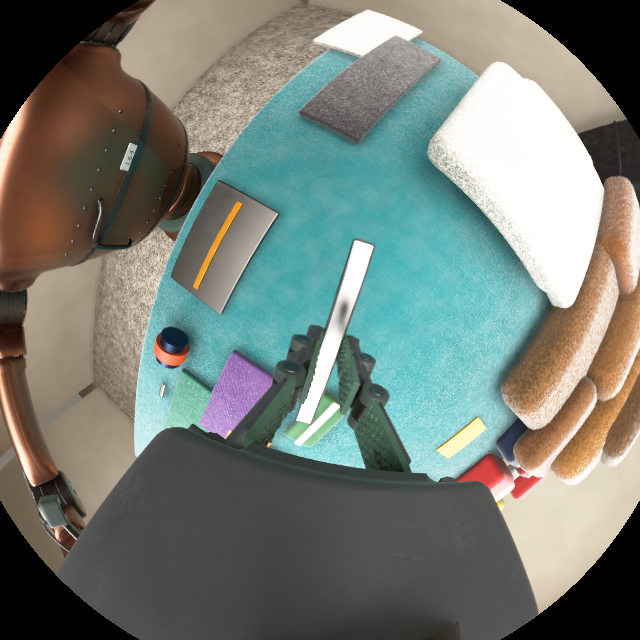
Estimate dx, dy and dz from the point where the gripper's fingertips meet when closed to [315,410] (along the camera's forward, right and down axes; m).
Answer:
(0.033, -0.012, 0.061)

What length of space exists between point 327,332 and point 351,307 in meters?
0.028

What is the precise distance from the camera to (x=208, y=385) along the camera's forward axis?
0.503 meters

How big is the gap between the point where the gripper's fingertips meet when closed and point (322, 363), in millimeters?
21

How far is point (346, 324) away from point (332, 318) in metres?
0.012

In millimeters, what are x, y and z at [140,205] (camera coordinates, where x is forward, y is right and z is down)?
(281, -340, -217)

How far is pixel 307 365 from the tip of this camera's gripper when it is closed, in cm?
4.5

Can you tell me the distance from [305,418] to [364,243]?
169mm

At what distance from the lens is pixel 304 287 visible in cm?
41.9

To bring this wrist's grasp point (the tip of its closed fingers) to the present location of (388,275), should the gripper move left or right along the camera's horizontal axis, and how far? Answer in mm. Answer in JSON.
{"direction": "right", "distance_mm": 123}

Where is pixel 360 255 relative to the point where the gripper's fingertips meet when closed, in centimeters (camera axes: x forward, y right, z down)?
(-1.1, 2.2, -7.4)

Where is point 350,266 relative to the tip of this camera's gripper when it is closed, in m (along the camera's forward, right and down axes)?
(-0.008, 0.015, -0.066)

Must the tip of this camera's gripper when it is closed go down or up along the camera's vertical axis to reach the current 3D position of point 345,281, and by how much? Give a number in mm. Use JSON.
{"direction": "up", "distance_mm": 55}

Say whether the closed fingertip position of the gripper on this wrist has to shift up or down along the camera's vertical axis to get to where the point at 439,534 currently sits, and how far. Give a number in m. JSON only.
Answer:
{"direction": "down", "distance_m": 0.018}

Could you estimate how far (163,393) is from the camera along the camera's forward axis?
51.0 centimetres

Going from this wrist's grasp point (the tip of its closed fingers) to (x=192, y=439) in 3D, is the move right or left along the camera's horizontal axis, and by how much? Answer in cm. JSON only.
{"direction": "left", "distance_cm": 3.5}

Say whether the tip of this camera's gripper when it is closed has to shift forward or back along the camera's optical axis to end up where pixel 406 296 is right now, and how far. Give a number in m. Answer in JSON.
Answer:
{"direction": "forward", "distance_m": 0.243}

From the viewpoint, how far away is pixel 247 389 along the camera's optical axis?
470mm

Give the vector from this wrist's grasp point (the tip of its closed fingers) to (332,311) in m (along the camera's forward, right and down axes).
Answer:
(0.004, 0.002, -0.033)

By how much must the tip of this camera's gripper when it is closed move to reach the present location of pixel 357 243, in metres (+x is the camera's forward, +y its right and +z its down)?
(-0.013, 0.020, -0.082)
